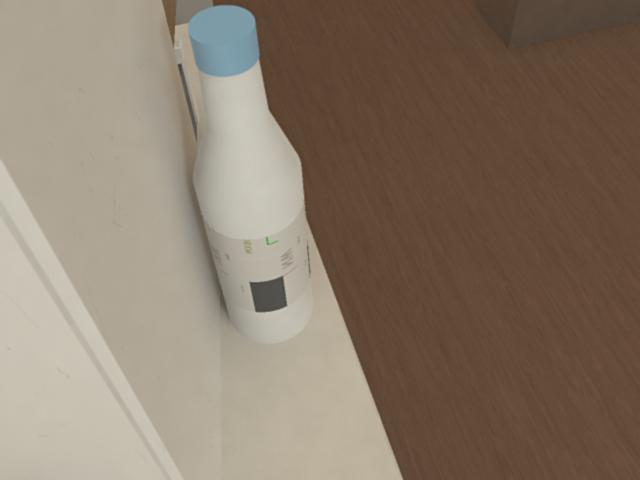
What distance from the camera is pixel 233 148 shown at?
337 mm

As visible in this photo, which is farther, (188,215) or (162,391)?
(188,215)

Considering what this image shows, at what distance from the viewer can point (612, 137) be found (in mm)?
1626

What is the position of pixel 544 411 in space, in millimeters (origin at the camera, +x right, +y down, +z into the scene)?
(398, 304, 1208)

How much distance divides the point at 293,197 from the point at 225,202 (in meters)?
0.038

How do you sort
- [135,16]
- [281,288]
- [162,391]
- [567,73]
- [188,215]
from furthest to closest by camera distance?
[567,73] → [281,288] → [188,215] → [135,16] → [162,391]

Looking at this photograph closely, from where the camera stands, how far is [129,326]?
0.762 ft

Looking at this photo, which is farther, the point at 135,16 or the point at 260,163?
the point at 260,163

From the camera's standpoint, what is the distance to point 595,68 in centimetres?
178.6

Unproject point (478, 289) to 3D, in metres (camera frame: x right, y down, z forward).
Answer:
(0.320, 0.100, 1.373)

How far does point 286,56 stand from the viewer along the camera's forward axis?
1.867m

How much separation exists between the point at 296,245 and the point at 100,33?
192 millimetres

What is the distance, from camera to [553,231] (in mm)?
1457

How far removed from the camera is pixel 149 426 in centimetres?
25.1

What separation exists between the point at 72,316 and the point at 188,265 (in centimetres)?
17.7

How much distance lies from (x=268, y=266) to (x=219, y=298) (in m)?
0.103

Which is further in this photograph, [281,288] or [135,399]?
[281,288]

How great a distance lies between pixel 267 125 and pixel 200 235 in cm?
11.0

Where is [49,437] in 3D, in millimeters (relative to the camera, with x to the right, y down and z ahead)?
(-96, 70, 242)

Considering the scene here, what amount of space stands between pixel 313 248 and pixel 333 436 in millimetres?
148

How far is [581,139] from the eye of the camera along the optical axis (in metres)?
1.625

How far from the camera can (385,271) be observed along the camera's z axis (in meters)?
1.409

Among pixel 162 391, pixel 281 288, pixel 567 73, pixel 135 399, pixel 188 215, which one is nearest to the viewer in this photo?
pixel 135 399
